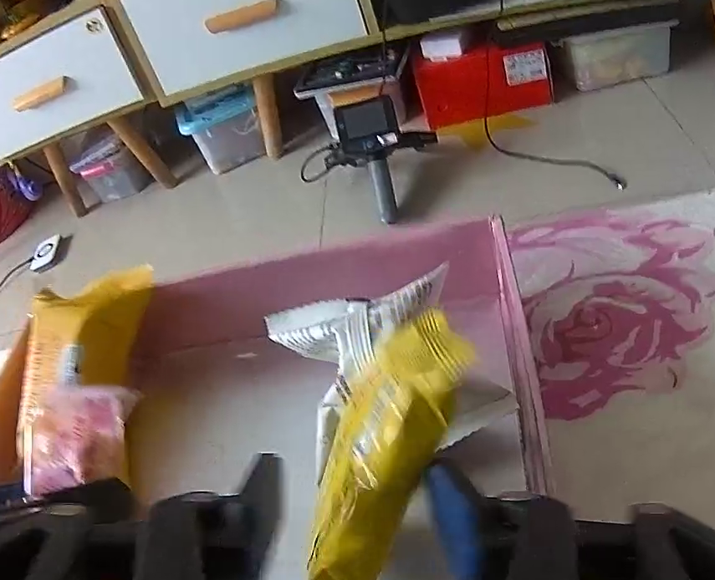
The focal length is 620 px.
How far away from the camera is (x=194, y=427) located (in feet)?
0.895

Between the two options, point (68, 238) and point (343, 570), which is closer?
point (343, 570)

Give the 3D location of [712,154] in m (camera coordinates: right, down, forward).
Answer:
(0.529, -0.209, 0.805)

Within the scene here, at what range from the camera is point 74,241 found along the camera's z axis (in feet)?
3.734

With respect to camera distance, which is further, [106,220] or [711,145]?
[106,220]

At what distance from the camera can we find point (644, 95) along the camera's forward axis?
0.955m

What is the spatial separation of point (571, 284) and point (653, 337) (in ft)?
0.159

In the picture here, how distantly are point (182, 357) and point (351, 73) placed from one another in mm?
785

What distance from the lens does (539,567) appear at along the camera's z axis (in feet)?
0.236

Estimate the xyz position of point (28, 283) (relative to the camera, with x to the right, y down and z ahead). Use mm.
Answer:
(-636, -18, 1086)

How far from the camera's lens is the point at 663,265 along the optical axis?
0.875ft

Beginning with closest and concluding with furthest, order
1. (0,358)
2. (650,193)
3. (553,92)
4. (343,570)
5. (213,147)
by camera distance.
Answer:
(343,570) → (0,358) → (650,193) → (553,92) → (213,147)

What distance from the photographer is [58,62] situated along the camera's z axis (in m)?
0.932

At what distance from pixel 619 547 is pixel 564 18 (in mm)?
995

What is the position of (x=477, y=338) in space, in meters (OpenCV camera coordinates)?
(0.052, 0.021, 0.266)

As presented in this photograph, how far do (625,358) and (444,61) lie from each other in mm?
822

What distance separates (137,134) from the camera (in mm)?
1089

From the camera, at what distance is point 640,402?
0.220 metres

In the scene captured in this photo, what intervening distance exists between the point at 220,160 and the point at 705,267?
3.257 feet

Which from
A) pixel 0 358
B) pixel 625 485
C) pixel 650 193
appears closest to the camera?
pixel 625 485

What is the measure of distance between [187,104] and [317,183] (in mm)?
301

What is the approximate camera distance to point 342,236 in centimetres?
89.8

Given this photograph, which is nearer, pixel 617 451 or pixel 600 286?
pixel 617 451
